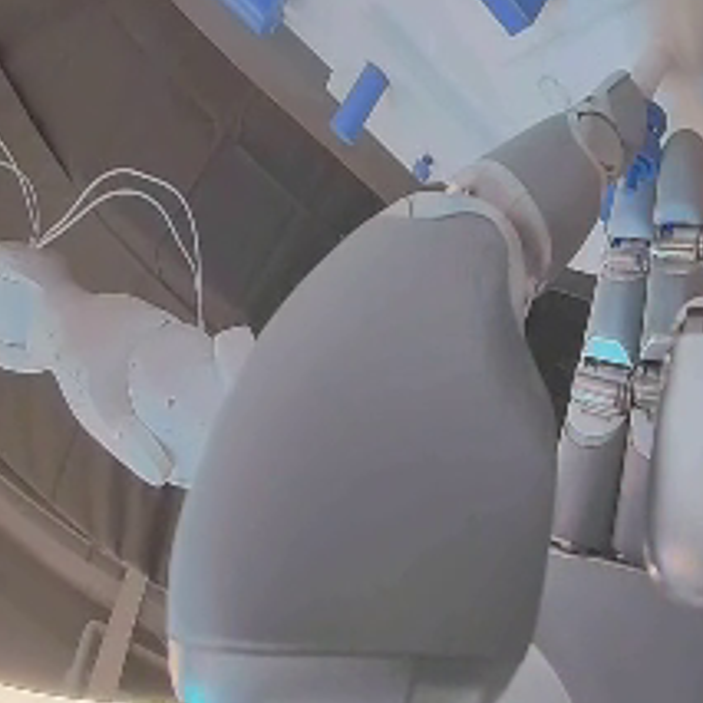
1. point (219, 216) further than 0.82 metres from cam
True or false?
true
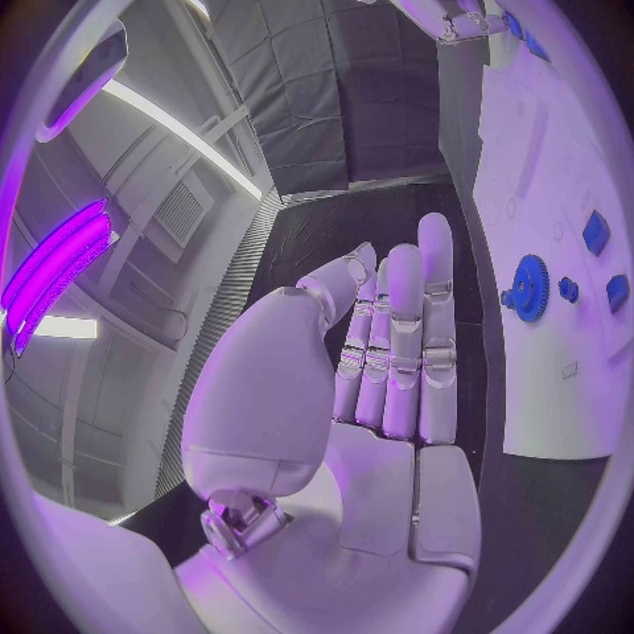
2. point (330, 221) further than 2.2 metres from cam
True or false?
false
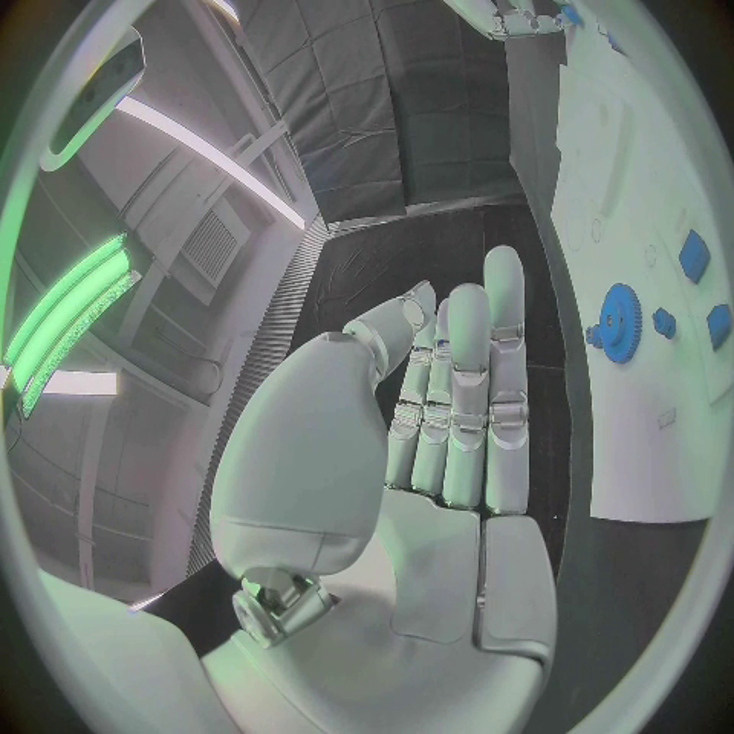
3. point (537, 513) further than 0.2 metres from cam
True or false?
true
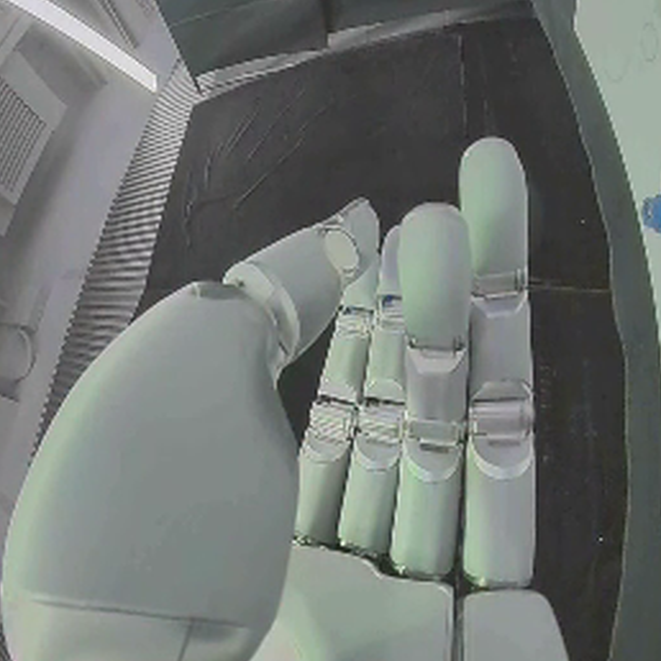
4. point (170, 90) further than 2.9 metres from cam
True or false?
false
